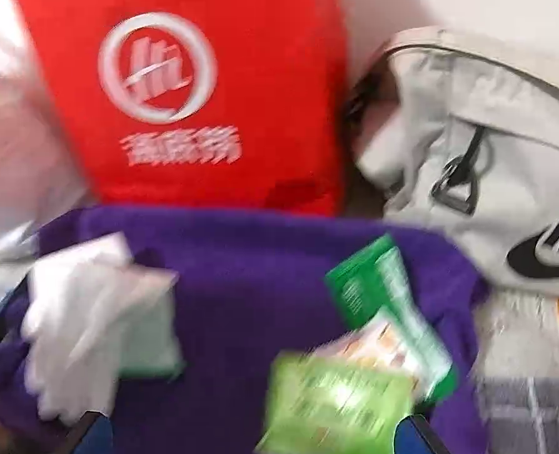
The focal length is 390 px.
Measured in 3D, the distance from the spot at (344, 419) to the spot at (523, 217) is 18 cm.
Measured in 3D, the distance from the spot at (321, 50) to the spot at (436, 231) is 14 cm.
Measured in 3D, the distance from the spot at (294, 164) to the spot at (308, 186) is 2 cm.
